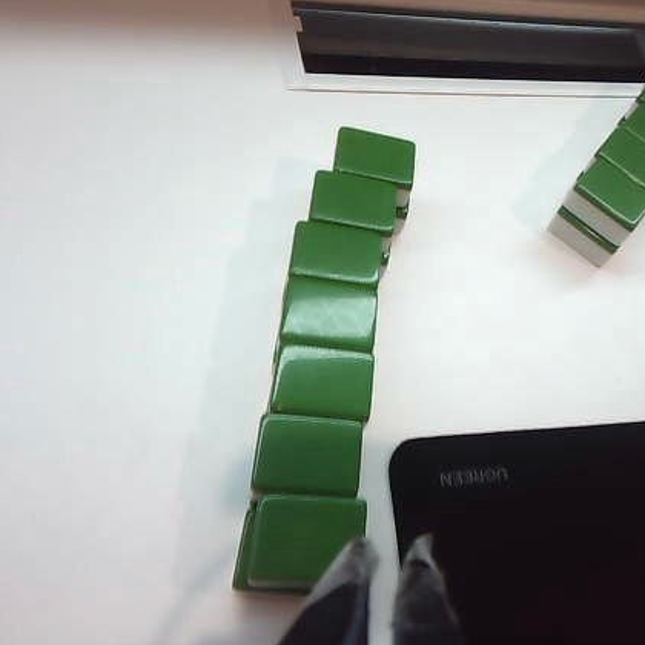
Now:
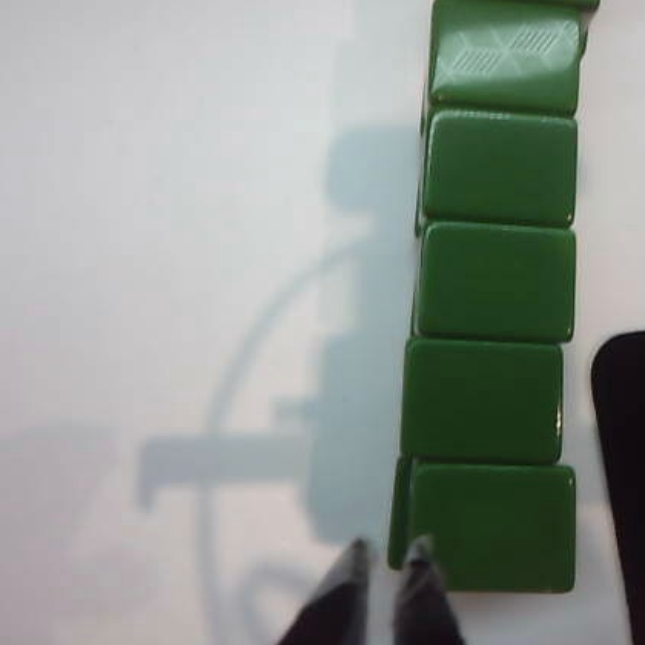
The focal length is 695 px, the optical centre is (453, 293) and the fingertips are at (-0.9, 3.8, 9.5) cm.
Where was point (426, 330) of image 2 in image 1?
[276, 410]
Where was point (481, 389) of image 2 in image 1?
[309, 448]
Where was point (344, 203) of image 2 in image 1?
[225, 346]
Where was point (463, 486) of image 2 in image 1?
[293, 510]
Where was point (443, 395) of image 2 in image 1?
[283, 451]
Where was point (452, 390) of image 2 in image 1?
[290, 448]
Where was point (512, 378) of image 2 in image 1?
[329, 441]
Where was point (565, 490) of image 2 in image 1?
[360, 513]
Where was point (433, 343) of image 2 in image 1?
[280, 418]
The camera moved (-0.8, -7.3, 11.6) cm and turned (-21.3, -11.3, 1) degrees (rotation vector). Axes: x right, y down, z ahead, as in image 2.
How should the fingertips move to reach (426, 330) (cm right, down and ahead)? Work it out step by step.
Same point in image 1: (276, 410)
Lens distortion: small
Corrected for the turn = (276, 410) rotated by (21.3, 11.3, -1) degrees = (417, 150)
Parallax in y = 150 - 330 = -180 px
Pixels from centre = 150 - 293 = -143 px
Depth = (focal length × move down - pixels from centre × move ahead) / parallax = (695 × (-7.3) - (-143) × 11.6) / (-180) = (-5073.5 - (-1658.8)) / (-180) = -3414.7 / (-180) = 19.0 cm
Right of the camera = (x - centre x) × depth / focal length = (426 - 453) × 19.0 / 695 = -0.7 cm
Down from the camera = (y - centre y) × depth / focal length = (330 - 293) × 19.0 / 695 = 1.0 cm
Offset = (right, down, depth) - fingertips = (-0.7, 1.0, 19.0) - (-0.9, 3.8, 9.5) = (0.2, -2.8, 9.5) cm
Between the fingers? no
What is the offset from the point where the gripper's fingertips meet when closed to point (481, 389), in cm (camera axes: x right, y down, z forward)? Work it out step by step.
Same point in image 1: (309, 448)
Lens distortion: small
Corrected for the turn = (309, 448) rotated by (21.3, 11.3, -1) degrees = (451, 186)
Parallax in y = 186 - 389 = -203 px
Pixels from centre = 186 - 293 = -107 px
Depth = (focal length × move down - pixels from centre × move ahead) / parallax = (695 × (-7.3) - (-107) × 11.6) / (-203) = (-5073.5 - (-1241.2)) / (-203) = -3832.3 / (-203) = 18.9 cm
Right of the camera = (x - centre x) × depth / focal length = (481 - 453) × 18.9 / 695 = 0.8 cm
Down from the camera = (y - centre y) × depth / focal length = (389 - 293) × 18.9 / 695 = 2.6 cm
Offset = (right, down, depth) - fingertips = (0.8, 2.6, 18.9) - (-0.9, 3.8, 9.5) = (1.7, -1.2, 9.4) cm
Between the fingers? no
